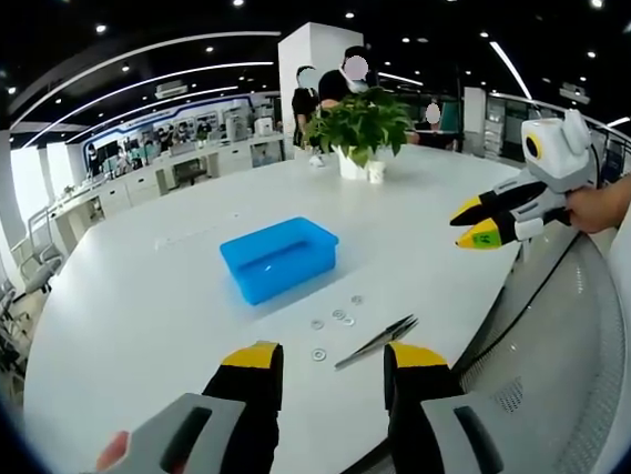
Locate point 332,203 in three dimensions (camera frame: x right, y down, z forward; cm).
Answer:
(4.5, -9.2, 63.7)

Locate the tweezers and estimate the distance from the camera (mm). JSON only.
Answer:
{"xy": [377, 340], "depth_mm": 251}

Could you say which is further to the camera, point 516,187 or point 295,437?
point 516,187

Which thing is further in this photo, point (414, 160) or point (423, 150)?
point (423, 150)

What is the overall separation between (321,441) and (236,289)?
26.0cm

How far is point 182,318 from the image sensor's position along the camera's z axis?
29.8cm

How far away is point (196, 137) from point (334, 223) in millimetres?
5485

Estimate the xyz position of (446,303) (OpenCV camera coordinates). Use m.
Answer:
(0.183, 0.094, 0.282)

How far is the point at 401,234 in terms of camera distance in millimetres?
462

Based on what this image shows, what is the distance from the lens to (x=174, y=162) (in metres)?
2.372

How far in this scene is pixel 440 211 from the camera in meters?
0.549

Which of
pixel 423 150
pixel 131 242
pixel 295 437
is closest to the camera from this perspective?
pixel 295 437

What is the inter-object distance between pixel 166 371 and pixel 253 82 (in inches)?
238.89

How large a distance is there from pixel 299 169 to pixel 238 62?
4.724m

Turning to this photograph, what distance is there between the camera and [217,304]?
32.3 cm

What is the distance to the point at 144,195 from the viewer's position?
2.054 meters

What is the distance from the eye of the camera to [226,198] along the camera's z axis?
77.1 cm

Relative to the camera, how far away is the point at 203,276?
38.5 centimetres
